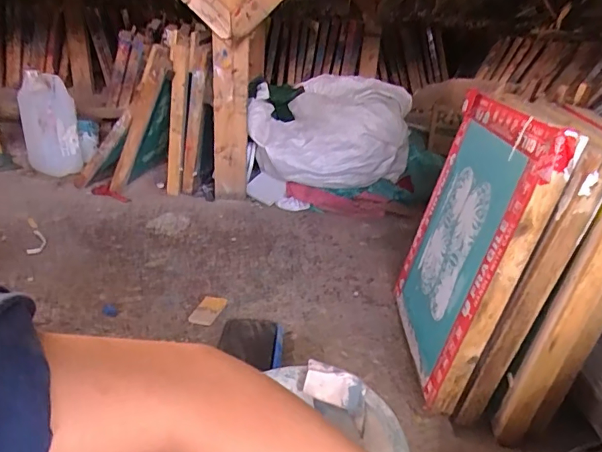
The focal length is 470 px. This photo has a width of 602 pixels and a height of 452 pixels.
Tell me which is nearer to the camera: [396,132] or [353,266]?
[353,266]

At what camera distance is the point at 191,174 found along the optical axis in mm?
1499

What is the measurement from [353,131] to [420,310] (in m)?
0.654

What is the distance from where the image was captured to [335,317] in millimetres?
1019

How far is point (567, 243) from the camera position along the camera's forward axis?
24.30 inches

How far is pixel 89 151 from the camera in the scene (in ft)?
5.666

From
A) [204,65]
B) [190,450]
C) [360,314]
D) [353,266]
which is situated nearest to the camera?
[190,450]

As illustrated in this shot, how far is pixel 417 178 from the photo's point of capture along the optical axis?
1.654 m

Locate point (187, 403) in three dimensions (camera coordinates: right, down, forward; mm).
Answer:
(-51, 79, 212)

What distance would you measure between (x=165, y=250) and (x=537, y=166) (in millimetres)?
913

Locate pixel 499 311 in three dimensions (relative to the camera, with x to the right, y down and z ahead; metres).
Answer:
(0.288, 0.124, 0.682)

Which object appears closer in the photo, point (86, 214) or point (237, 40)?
point (237, 40)

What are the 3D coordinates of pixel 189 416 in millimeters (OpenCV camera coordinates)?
(-49, 84, 209)

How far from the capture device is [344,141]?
4.595 ft

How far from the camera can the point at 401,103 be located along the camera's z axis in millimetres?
1477

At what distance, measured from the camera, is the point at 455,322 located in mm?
744

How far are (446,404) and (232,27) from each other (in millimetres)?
1044

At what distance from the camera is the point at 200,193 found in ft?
5.026

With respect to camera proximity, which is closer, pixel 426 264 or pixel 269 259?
pixel 426 264

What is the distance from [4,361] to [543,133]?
25.96 inches

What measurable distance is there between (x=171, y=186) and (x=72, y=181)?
333mm

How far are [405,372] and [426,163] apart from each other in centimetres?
97.8

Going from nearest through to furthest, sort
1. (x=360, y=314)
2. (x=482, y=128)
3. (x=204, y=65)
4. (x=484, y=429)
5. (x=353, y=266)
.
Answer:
(x=484, y=429) → (x=482, y=128) → (x=360, y=314) → (x=353, y=266) → (x=204, y=65)
